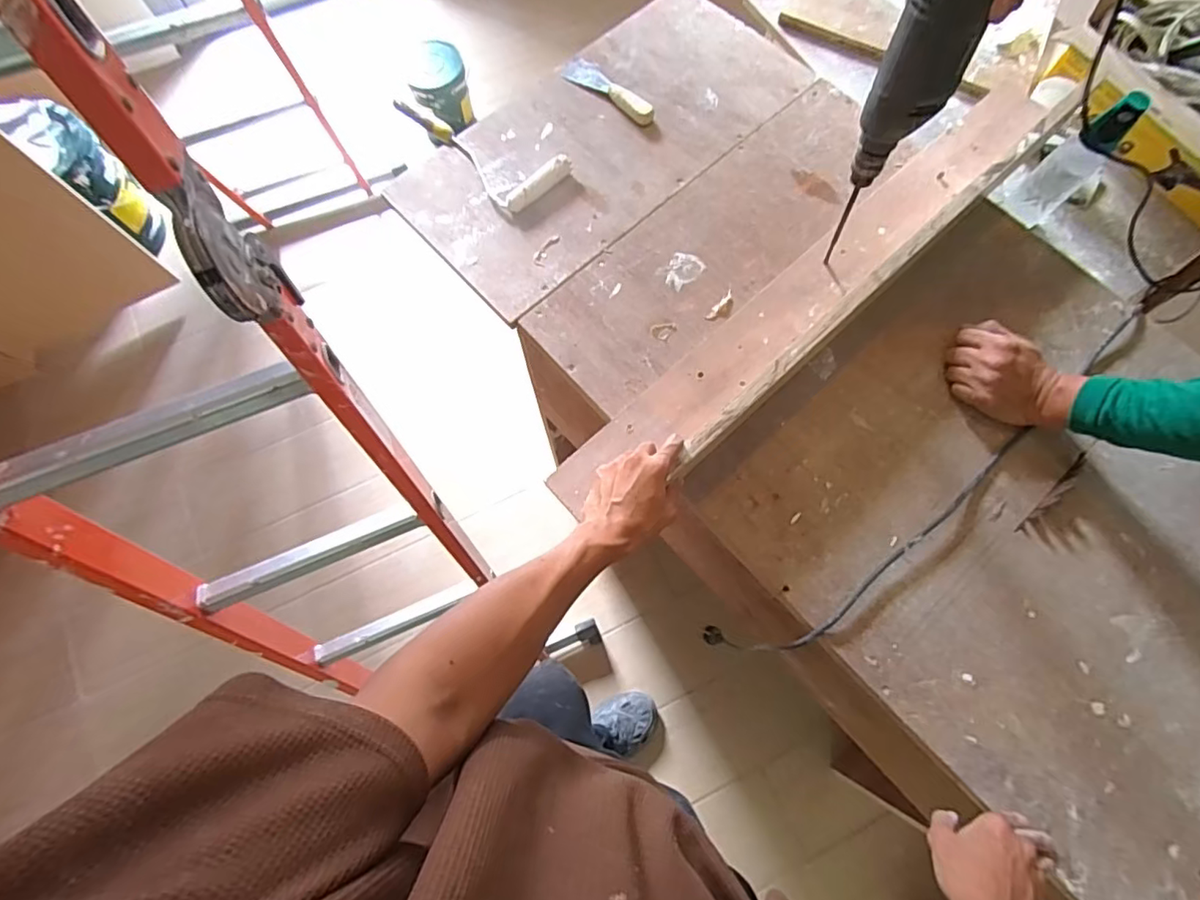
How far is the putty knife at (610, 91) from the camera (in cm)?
84.5
